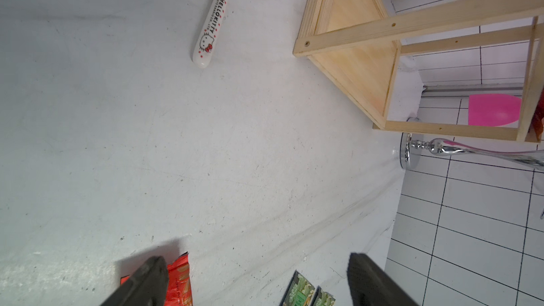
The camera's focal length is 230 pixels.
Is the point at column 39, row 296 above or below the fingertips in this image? below
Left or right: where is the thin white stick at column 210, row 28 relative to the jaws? left
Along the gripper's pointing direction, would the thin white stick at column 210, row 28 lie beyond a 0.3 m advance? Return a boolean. false
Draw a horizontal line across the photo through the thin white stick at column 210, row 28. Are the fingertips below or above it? below
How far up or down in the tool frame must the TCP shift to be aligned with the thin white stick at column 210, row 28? up by 0.077 m
